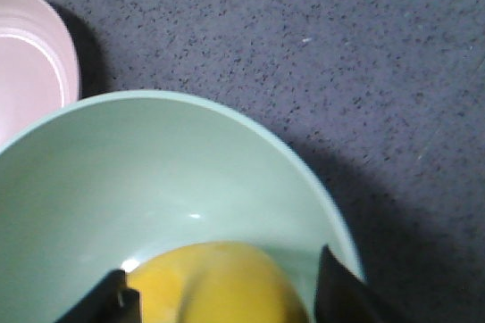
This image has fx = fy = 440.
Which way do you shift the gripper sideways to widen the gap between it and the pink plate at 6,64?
Right
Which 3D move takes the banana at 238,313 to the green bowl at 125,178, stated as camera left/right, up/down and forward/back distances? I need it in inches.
2.2 inches left, 1.4 inches up, 5.0 inches forward
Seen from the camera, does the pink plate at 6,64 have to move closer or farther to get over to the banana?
Closer
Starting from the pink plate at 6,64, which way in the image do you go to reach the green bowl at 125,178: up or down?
Down
